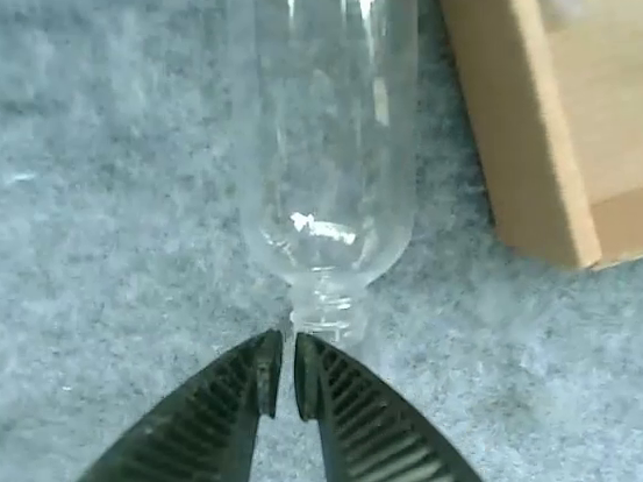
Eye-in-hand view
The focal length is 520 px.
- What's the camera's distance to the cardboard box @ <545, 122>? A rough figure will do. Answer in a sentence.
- The cardboard box @ <545, 122> is at a depth of 4 inches.
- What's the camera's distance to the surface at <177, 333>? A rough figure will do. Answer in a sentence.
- The surface at <177, 333> is at a depth of 6 inches.
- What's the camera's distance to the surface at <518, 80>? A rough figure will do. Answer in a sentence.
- The surface at <518, 80> is at a depth of 4 inches.
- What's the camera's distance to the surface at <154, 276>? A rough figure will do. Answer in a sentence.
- The surface at <154, 276> is at a depth of 6 inches.
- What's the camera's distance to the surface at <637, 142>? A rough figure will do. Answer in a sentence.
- The surface at <637, 142> is at a depth of 6 inches.
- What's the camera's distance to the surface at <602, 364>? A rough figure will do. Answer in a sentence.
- The surface at <602, 364> is at a depth of 6 inches.
